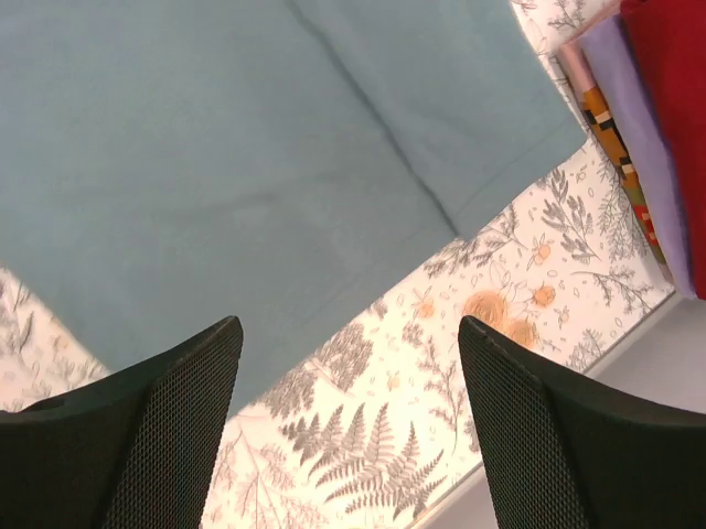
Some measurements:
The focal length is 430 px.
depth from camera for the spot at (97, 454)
about 6.7cm
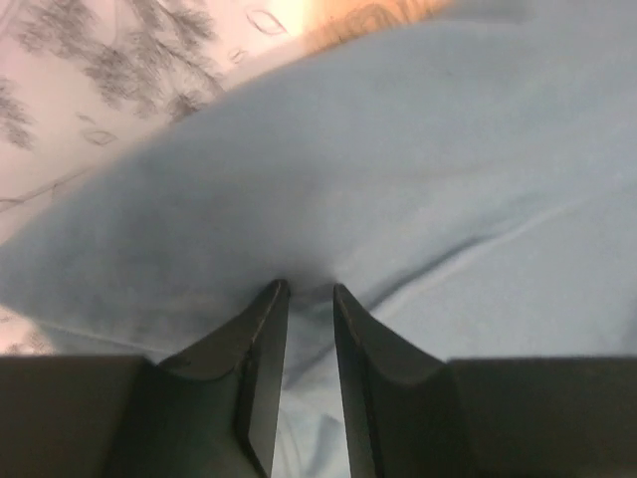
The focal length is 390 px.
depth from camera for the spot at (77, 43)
about 9.7cm
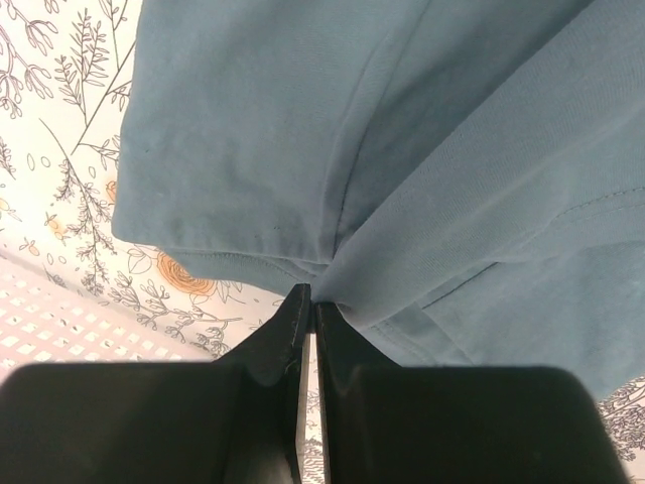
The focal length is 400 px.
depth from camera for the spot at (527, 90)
about 12.9cm
